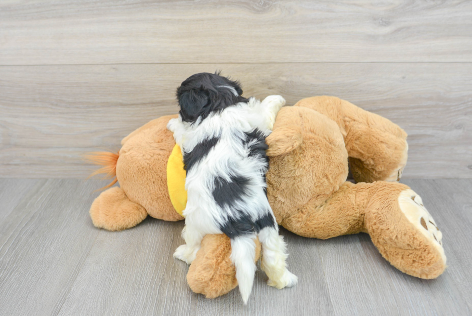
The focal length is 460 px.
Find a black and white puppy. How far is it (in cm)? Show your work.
Location: (229, 175)
Opposite edges: (205, 73), (246, 302)
Size in the image = sqrt((246 - 205)**2 + (302 - 73)**2) = 233 px
Actual size ~ 30.2 cm
Distance = focal length * actual size / size in the image = 460 * 30.2 / 233 = 59.6 cm
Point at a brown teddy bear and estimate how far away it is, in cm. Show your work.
Location: (290, 188)
Opposite edges: (97, 171), (420, 198)
Size in the image = sqrt((420 - 97)**2 + (198 - 171)**2) = 324 px
Actual size ~ 47.3 cm
Distance = focal length * actual size / size in the image = 460 * 47.3 / 324 = 67.2 cm
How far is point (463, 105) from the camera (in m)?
0.793
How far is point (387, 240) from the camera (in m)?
0.633
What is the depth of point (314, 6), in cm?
72.9
